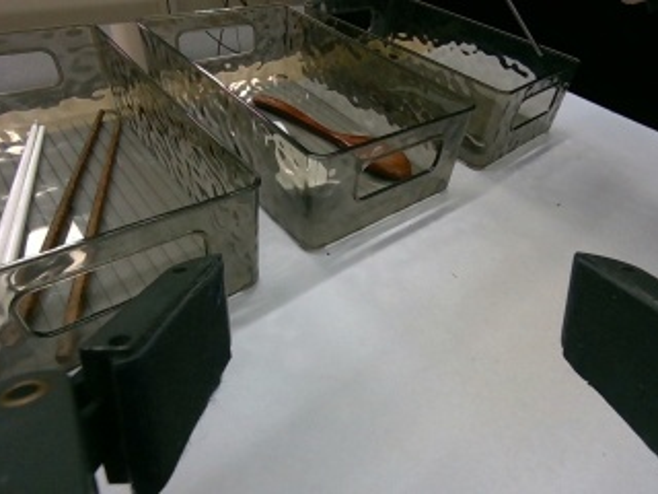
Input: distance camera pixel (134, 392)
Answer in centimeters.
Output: 6.4
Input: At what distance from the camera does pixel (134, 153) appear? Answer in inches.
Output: 14.6
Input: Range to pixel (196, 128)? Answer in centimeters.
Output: 27.5
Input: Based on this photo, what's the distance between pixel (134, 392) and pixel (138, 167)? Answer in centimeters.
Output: 32.8
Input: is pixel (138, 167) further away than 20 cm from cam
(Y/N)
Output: Y
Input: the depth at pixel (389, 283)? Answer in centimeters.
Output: 29.4
